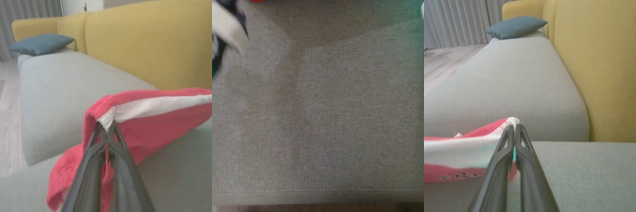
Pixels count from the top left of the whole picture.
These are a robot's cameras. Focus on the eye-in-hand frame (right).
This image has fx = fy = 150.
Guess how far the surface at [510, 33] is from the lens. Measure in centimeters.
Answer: Approximately 131 centimeters
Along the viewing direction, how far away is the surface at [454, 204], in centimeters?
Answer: Approximately 16 centimeters
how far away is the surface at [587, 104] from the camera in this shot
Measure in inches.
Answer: Approximately 19 inches
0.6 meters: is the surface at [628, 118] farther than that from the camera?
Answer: Nope
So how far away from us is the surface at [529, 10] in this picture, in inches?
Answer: Approximately 89 inches
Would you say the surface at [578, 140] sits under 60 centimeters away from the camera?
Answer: Yep
